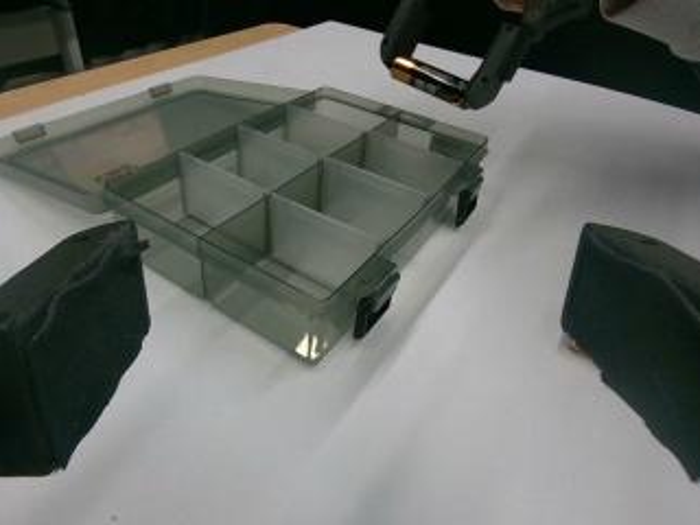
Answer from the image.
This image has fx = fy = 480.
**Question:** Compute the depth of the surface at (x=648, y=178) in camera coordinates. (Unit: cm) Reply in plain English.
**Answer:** From the lens, the surface at (x=648, y=178) is about 39.5 cm away.

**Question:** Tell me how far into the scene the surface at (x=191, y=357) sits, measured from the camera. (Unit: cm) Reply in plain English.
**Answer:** Seen from the camera, the surface at (x=191, y=357) lies at a depth of 19.8 cm.

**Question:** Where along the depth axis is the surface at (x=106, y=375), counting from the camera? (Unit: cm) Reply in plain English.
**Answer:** Relative to the camera, the surface at (x=106, y=375) sits at a depth of 7.5 cm.

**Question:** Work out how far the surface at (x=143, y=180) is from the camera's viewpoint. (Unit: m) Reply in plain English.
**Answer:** Measured from the camera, the surface at (x=143, y=180) is 0.235 m away.

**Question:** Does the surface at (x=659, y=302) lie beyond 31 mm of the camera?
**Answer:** Yep

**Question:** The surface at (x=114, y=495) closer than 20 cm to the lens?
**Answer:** Yep

